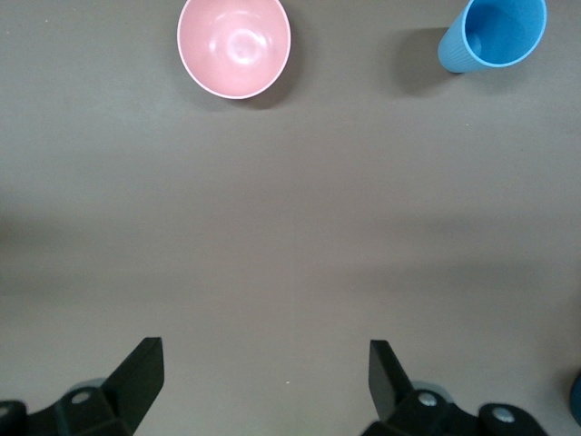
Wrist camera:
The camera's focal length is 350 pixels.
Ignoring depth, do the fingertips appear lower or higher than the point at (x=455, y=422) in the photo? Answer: higher
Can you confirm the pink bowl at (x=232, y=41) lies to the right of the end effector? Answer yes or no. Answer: no
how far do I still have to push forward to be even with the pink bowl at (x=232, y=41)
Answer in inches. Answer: 12.7in
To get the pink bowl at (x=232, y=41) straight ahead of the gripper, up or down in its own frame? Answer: up
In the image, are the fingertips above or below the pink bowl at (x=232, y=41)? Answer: below
